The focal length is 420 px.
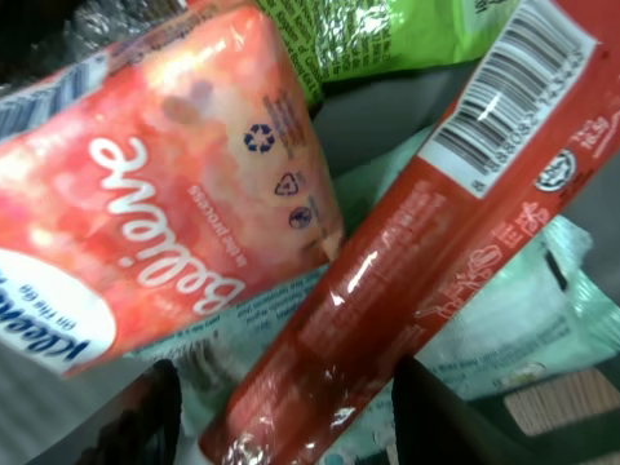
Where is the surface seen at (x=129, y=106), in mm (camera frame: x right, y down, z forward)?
(-26, -18, 58)

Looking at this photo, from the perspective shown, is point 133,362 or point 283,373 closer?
point 283,373

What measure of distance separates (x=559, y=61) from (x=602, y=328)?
0.235ft

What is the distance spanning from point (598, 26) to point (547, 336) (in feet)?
0.217

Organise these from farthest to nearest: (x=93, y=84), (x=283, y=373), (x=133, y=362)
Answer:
(x=133, y=362) > (x=283, y=373) > (x=93, y=84)

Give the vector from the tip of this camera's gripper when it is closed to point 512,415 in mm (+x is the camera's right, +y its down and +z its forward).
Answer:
(59, 15, 18)

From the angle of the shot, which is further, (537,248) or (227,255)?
(537,248)

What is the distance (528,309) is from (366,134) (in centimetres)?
5.8

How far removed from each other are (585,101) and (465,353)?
58mm

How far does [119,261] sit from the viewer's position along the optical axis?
6.9 centimetres

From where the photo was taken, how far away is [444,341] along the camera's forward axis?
0.323ft

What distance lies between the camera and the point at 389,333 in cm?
8.4

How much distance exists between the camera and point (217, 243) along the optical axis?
0.238 ft

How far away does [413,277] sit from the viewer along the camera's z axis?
0.080m

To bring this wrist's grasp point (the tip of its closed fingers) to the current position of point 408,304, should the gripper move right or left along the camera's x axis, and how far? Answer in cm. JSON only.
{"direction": "right", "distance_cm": 2.5}

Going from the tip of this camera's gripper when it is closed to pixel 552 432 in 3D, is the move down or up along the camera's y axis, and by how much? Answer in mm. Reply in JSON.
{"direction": "down", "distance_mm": 18}

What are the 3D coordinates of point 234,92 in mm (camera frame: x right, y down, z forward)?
(-11, -21, 61)

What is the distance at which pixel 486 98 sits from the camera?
0.073 m

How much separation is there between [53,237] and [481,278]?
76mm

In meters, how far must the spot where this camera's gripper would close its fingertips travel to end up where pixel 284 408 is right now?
0.007

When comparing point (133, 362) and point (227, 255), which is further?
point (133, 362)

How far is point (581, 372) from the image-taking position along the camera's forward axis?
0.112m

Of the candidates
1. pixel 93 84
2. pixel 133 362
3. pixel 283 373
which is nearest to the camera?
pixel 93 84

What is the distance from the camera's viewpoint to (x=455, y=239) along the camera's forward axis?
78 millimetres

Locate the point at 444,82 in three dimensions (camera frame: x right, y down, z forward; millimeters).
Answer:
(34, -38, 108)

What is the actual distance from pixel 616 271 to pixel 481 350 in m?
0.055

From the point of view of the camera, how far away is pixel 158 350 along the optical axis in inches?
3.87
